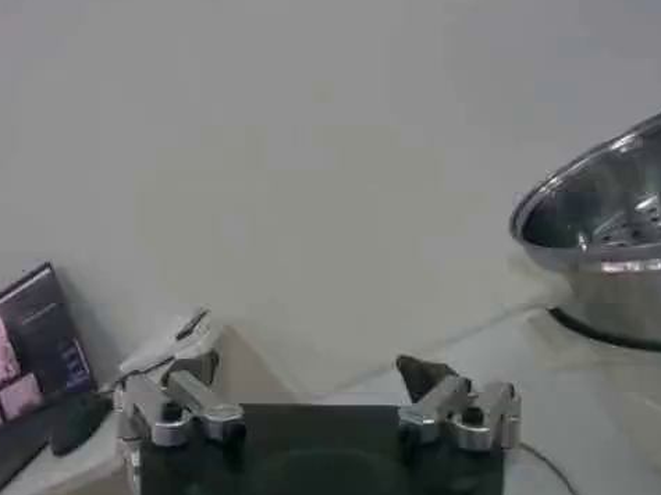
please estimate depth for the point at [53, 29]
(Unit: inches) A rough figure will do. Close to 27 inches.
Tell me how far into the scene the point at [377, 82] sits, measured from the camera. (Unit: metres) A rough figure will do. 0.67 metres from the camera.
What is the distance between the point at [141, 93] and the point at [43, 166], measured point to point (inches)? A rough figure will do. Roughly 9 inches in a straight line.
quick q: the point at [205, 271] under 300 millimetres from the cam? no
